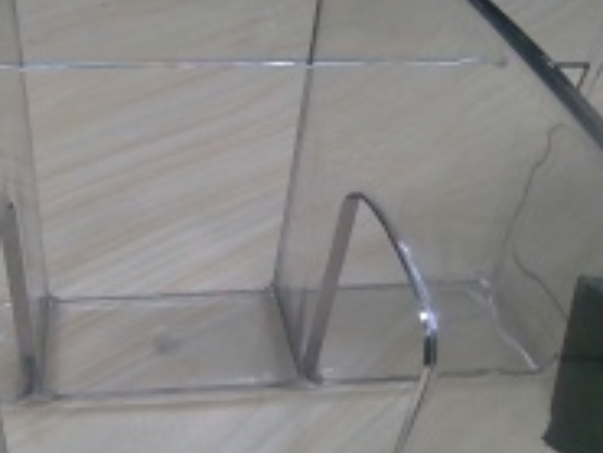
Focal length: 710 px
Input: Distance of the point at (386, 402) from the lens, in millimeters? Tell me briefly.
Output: The depth of the point at (386, 402) is 217 mm.
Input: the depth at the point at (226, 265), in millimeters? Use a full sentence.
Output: The camera sees the point at (226, 265) at a depth of 255 mm.
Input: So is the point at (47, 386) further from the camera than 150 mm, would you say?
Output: yes
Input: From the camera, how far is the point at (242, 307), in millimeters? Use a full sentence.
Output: From the viewpoint of this photo, the point at (242, 307) is 239 mm away.
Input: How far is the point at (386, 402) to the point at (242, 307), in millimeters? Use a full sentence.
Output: The distance separating the point at (386, 402) and the point at (242, 307) is roughly 56 mm.
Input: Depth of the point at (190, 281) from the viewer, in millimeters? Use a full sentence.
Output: From the look of it, the point at (190, 281) is 246 mm from the camera.
